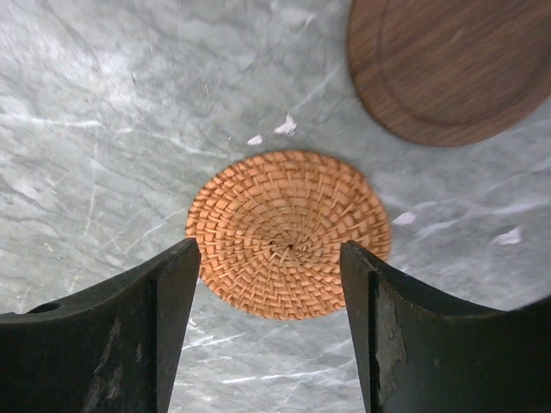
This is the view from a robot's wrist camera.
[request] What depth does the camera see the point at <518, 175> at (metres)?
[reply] Somewhere near 0.160 metres.
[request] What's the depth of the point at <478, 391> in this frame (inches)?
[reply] I'd estimate 2.0 inches.
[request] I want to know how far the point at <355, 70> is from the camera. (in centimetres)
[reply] Roughly 13.5 centimetres.
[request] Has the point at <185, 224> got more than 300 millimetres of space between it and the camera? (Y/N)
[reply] N
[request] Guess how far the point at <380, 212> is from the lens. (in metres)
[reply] It's 0.168 metres away.
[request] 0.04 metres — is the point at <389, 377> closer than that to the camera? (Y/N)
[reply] N
